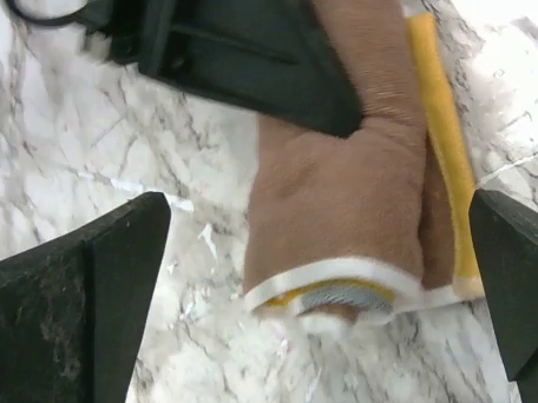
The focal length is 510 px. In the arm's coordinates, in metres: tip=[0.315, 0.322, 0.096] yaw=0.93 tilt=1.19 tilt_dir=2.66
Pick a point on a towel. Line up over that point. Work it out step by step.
Towel: pixel (359, 249)
Spot straight below the gripper: (357, 214)
Gap right in the image ≈ 0.001 m
Gap up in the image ≈ -0.012 m
Image right, in the arm's axes = (cos(yaw), sin(yaw)) = (cos(0.93), sin(0.93)) = (0.598, 0.802)
Image up, in the arm's axes = (-sin(yaw), cos(yaw)) = (-0.802, 0.598)
Move = gap right × image right + gap up × image up = 0.001 × (0.598, 0.802) + (-0.012) × (-0.802, 0.598) = (0.010, -0.006) m
Goal = tip + move = (0.315, 0.322) + (0.010, -0.006) = (0.325, 0.316) m
Distance to move = √(0.010² + (-0.006)²) = 0.012 m
Lined up before the move (within 0.02 m)? 0.012 < 0.02, so yes
